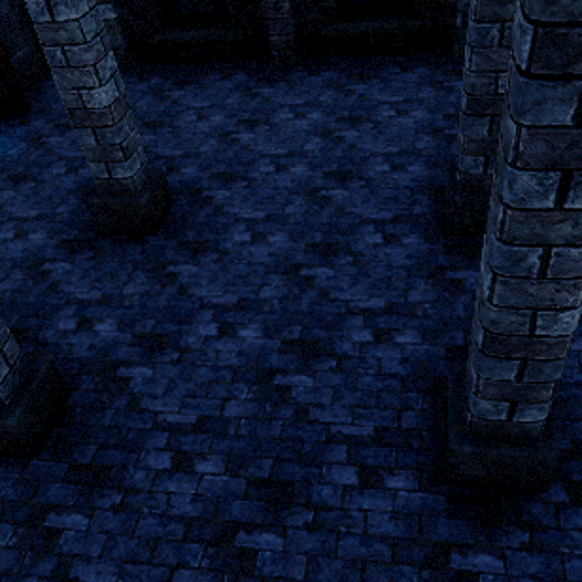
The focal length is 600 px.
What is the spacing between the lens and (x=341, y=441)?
476 cm

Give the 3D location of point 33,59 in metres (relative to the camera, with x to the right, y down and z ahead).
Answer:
(-4.57, -4.07, 11.22)

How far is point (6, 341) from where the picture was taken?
4.72 metres

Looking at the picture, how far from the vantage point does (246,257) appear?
264 inches

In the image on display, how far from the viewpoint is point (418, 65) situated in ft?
33.0

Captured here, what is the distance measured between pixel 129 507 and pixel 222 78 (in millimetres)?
7955

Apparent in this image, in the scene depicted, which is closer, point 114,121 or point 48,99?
point 114,121

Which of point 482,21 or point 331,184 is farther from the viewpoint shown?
point 331,184

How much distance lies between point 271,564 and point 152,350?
247 cm

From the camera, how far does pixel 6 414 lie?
4697 mm

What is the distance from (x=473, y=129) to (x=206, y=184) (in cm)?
355

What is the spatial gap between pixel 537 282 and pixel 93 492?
361 centimetres

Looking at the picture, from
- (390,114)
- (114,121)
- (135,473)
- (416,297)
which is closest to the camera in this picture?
(135,473)

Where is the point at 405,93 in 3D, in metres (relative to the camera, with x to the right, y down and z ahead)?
(1.74, -2.94, 9.34)

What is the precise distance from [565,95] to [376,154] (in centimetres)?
569

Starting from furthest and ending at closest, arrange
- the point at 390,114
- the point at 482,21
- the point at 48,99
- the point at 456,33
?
the point at 48,99
the point at 456,33
the point at 390,114
the point at 482,21

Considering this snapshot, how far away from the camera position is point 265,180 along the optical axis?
25.9 ft

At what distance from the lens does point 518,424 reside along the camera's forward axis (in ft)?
12.7

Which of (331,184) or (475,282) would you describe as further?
(331,184)

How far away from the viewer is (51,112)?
33.6 ft

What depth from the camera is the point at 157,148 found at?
889 centimetres

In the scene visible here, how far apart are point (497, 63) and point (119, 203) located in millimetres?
4161

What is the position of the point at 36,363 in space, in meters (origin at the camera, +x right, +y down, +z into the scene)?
(-2.12, 0.63, 5.09)
